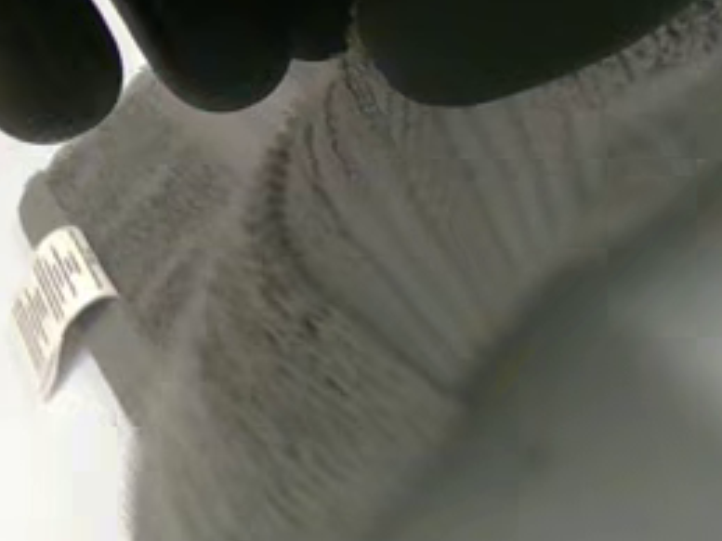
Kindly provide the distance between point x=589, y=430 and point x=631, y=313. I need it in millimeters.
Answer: The distance is about 26 millimeters.
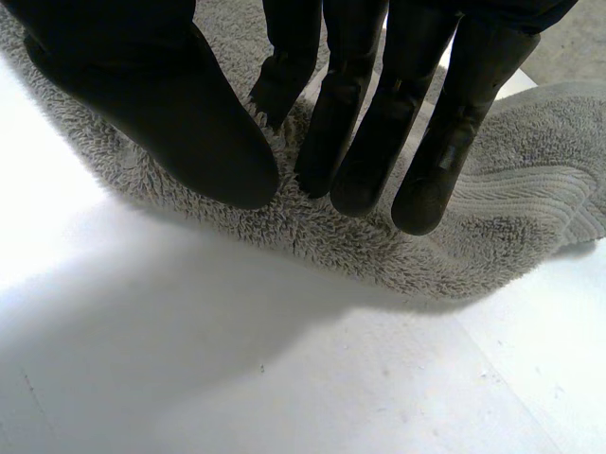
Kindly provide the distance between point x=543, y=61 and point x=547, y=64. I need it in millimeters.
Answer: The distance is about 10 millimeters.
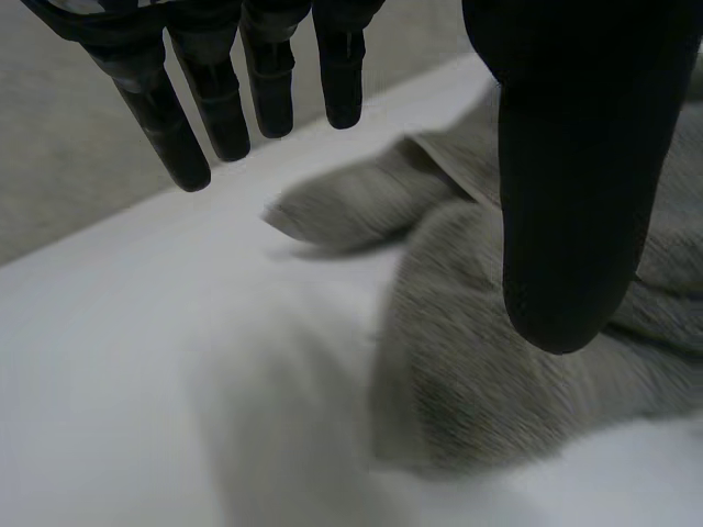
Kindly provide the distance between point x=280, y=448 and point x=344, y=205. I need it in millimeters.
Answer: The distance is about 163 millimeters.
